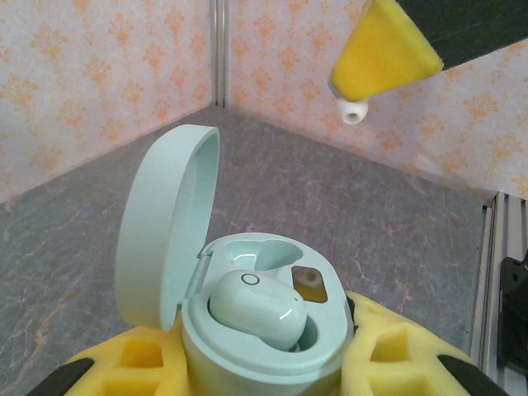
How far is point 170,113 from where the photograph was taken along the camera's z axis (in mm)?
816

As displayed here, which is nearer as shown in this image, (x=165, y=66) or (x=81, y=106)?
(x=81, y=106)

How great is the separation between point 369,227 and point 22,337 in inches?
20.20

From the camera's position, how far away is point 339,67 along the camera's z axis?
128mm

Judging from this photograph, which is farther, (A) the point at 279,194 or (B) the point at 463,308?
(A) the point at 279,194

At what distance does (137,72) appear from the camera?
0.691m

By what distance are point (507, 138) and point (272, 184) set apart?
46.2cm

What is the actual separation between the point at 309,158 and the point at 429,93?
27.5 cm

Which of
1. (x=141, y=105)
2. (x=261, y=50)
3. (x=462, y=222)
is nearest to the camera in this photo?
(x=462, y=222)

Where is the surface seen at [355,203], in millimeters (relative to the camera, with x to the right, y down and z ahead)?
(178, 10, 608)

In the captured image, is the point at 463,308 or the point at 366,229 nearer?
the point at 463,308

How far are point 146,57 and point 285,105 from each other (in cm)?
35.2

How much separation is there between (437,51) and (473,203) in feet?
2.128

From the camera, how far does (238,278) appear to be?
76 mm

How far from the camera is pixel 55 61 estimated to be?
54.7cm

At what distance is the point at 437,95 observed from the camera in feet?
2.130

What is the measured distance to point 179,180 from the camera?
0.221 ft

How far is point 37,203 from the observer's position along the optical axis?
0.545m

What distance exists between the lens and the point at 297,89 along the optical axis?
810 millimetres

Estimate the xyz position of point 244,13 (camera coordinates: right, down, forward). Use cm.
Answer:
(-3.7, -45.1, 78.1)

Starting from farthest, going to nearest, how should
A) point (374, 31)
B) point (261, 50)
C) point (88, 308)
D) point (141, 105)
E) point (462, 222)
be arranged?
1. point (261, 50)
2. point (141, 105)
3. point (462, 222)
4. point (88, 308)
5. point (374, 31)

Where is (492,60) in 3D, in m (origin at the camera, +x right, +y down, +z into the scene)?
(0.417, -0.247, 0.575)

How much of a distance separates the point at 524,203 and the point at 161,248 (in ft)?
2.630
